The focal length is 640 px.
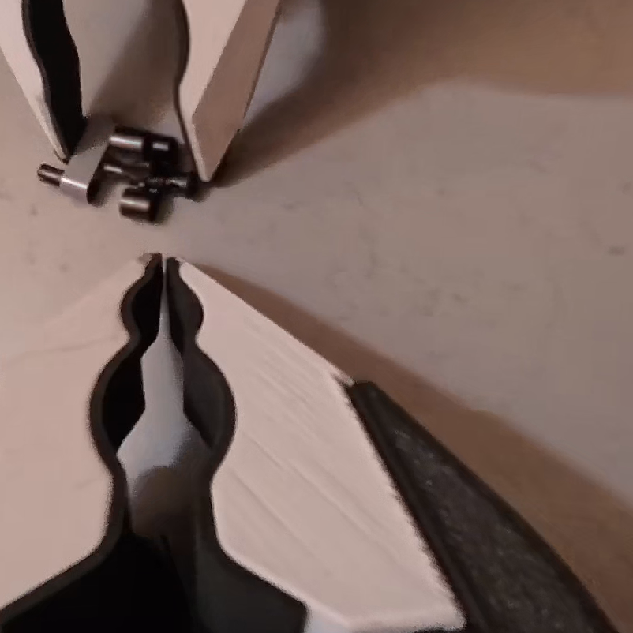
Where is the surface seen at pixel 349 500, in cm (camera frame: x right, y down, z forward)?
(0.3, 2.2, 8.0)

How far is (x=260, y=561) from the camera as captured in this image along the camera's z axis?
0.229 feet

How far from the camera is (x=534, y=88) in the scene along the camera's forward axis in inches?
6.66

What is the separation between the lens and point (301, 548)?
73 mm

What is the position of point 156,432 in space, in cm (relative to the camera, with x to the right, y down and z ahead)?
(-3.8, 2.8, 14.4)

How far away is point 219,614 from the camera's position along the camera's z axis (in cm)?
7.5

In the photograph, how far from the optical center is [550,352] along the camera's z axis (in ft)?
0.50

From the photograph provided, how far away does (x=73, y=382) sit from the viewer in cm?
8.9

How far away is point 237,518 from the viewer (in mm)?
74

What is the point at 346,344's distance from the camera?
0.15m

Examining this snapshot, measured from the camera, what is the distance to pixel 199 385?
0.10 m

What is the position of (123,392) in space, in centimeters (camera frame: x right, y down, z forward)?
(-3.1, 1.2, 9.7)
